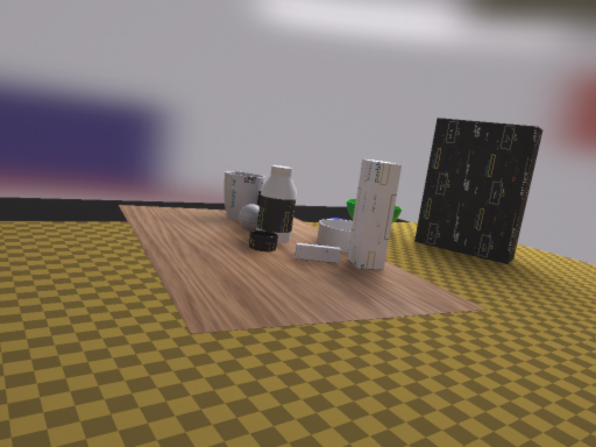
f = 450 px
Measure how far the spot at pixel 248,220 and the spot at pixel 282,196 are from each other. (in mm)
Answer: 80
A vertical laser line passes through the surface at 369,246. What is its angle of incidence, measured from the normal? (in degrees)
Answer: 90
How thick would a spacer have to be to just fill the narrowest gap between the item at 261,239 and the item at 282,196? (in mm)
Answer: 21
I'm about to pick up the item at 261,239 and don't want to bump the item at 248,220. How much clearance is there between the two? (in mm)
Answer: 68
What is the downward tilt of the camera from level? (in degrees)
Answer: 10
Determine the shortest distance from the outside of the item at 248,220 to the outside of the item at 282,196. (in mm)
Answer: 9
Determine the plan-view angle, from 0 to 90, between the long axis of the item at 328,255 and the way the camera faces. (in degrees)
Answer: 84
